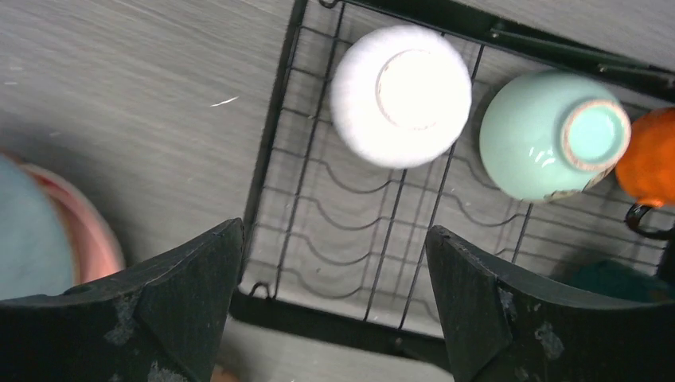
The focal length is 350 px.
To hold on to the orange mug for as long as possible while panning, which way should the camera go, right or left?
Right
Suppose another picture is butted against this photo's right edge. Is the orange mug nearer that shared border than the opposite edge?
Yes
